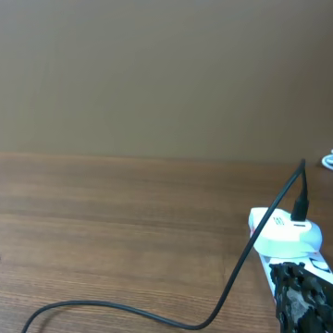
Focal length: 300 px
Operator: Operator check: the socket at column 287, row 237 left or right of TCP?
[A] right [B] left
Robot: A
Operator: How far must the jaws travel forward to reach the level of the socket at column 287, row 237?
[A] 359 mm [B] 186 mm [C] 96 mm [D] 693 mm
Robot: B
